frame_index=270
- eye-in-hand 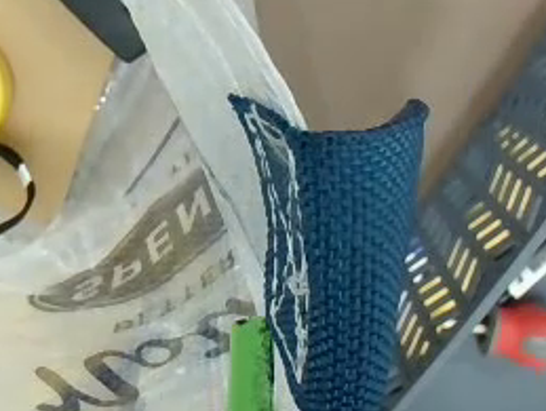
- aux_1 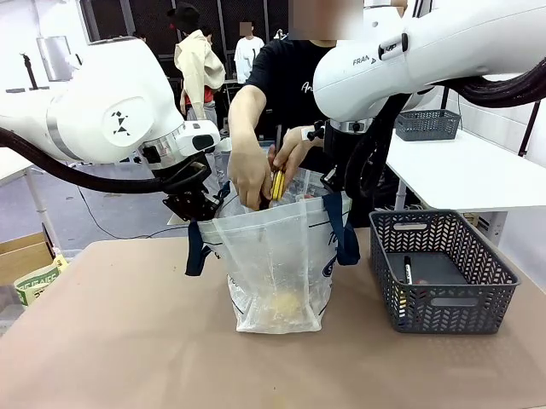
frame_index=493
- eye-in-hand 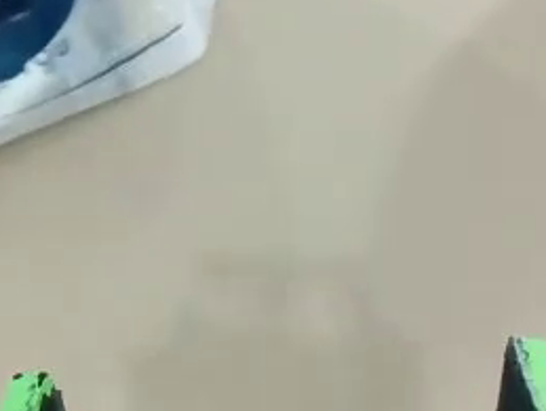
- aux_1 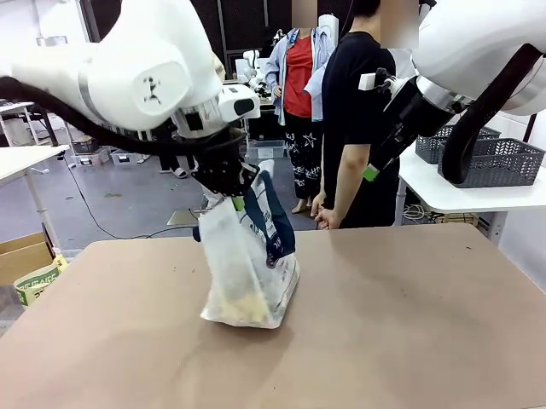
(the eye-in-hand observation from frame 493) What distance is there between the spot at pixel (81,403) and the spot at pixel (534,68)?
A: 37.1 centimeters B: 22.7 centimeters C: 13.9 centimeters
A

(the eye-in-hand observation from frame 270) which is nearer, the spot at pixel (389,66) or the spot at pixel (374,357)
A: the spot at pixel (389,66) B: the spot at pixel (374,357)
B

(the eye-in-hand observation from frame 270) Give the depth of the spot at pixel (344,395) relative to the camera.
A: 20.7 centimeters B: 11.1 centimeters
B

